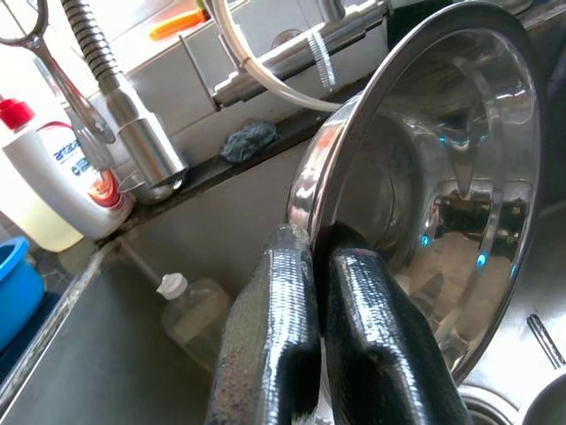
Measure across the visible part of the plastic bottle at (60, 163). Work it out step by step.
Physical size ≈ 6.7 cm
Edges: (32, 189), (80, 145)
Size in pixels = sqrt((80 - 32)^2 + (189 - 145)^2) = 65 px
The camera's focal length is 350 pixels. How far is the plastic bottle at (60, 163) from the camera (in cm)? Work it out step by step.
Distance = focal length * physical size / size in pixels = 350 * 6.7 / 65 = 36.1 cm
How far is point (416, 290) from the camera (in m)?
0.181
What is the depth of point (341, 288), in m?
0.068
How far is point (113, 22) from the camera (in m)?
0.427
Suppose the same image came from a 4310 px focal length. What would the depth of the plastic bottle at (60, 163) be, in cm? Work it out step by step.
Distance = focal length * physical size / size in pixels = 4310 * 6.7 / 65 = 444.3 cm
